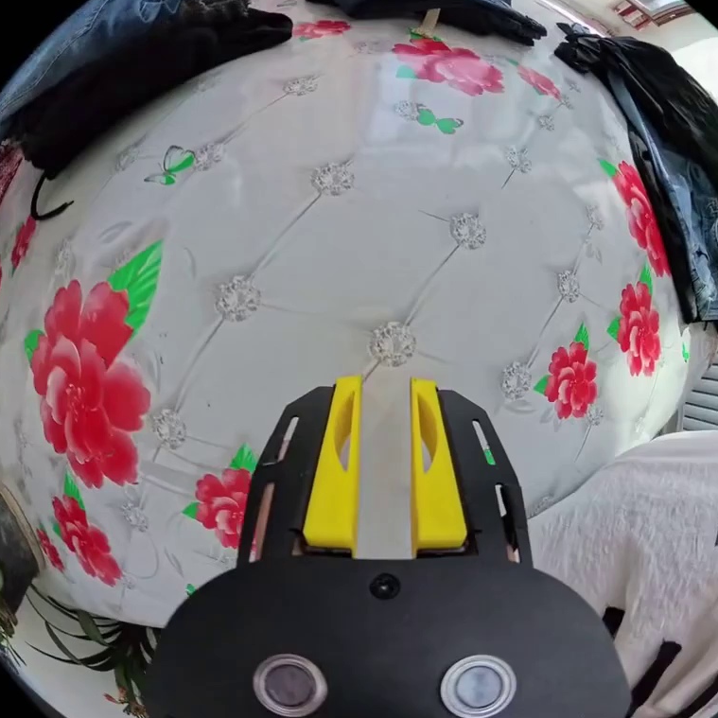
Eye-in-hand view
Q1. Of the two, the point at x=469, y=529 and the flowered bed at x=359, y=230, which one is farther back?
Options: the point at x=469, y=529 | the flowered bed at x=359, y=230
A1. the flowered bed at x=359, y=230

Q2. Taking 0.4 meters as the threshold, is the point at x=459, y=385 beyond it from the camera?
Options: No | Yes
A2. No

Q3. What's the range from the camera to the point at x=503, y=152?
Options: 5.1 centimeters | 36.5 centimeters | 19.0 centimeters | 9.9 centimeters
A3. 19.0 centimeters

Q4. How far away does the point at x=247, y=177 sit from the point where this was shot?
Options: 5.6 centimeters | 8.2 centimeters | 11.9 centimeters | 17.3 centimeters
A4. 17.3 centimeters

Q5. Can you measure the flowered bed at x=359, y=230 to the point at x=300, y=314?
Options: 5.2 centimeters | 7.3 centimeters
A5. 7.3 centimeters

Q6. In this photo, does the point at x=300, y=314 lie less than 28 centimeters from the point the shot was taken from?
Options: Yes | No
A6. Yes

